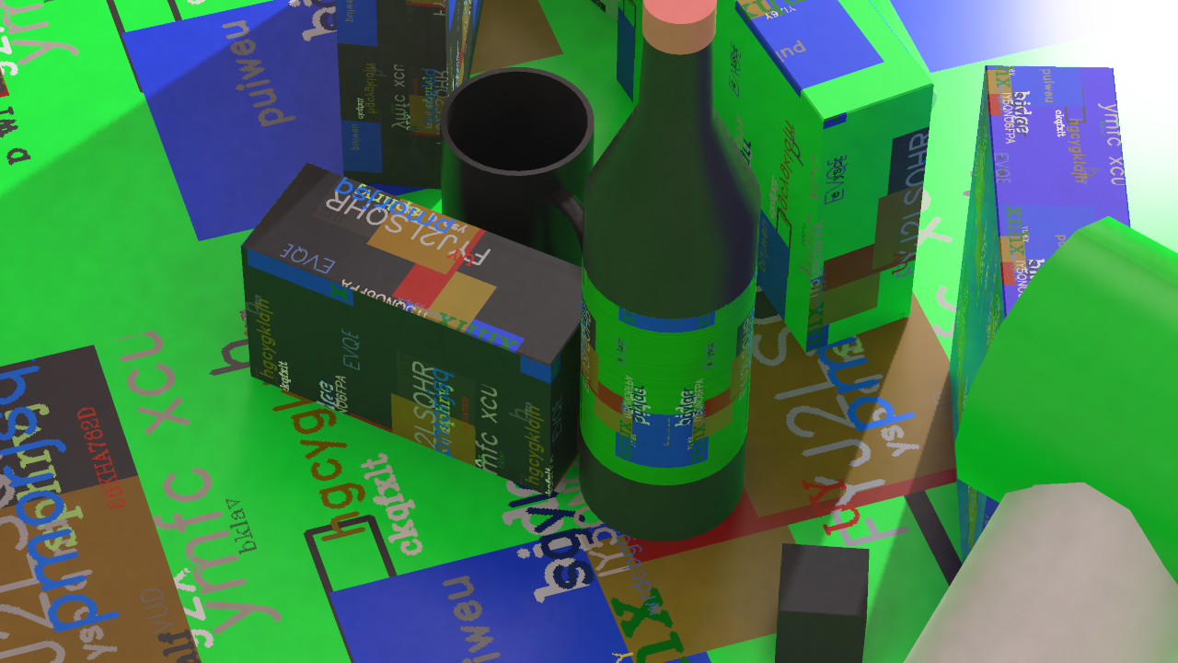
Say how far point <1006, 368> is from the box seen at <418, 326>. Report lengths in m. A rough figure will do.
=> 0.7
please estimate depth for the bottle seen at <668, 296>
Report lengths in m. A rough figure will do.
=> 1.7
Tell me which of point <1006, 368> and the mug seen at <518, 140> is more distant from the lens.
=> mug seen at <518, 140>
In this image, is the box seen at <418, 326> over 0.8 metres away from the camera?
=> Yep.
